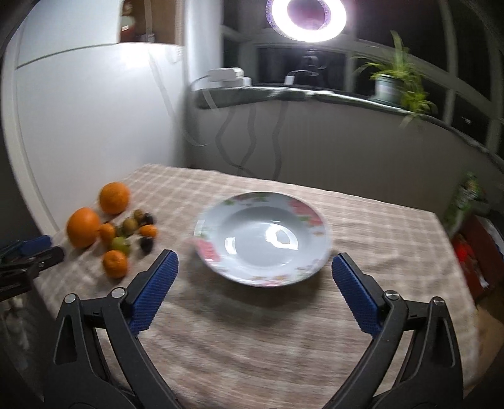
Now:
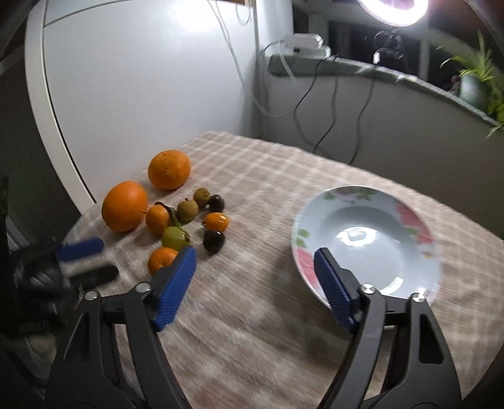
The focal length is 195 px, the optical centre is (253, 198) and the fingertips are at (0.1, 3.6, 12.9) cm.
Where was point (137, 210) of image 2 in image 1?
[92, 229]
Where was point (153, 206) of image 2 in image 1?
[103, 224]
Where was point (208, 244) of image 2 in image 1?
[143, 246]
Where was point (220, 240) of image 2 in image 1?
[150, 243]
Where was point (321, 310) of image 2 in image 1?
[225, 283]
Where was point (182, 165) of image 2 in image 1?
[123, 193]
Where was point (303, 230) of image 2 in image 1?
[206, 228]
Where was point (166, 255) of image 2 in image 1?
[114, 254]
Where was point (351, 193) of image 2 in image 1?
[248, 198]
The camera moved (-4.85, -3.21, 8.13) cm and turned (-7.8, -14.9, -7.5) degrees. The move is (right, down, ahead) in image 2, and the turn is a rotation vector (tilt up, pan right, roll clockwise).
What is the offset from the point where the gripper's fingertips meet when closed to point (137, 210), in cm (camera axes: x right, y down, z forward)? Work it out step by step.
Match in image 1: (92, 229)
Lens distortion: too large to triangulate
Depth by eye ≈ 22.5 cm
Right of the camera ≈ -15.5 cm
Down from the camera ≈ 1.5 cm
Offset = (right, down, depth) - fingertips = (-15.5, 1.5, 22.5) - (0.1, 3.6, 12.9) = (-15.6, -2.1, 9.6) cm
Between the fingers? no
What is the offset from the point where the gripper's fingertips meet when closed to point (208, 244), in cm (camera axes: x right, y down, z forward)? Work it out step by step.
Match in image 1: (143, 246)
Lens distortion: too large to triangulate
Depth by eye ≈ 19.9 cm
Right of the camera ≈ -4.8 cm
Down from the camera ≈ 4.9 cm
Offset = (right, down, depth) - fingertips = (-4.8, 4.9, 19.9) - (0.1, 3.6, 12.9) = (-4.9, 1.3, 7.0) cm
Between the fingers? no
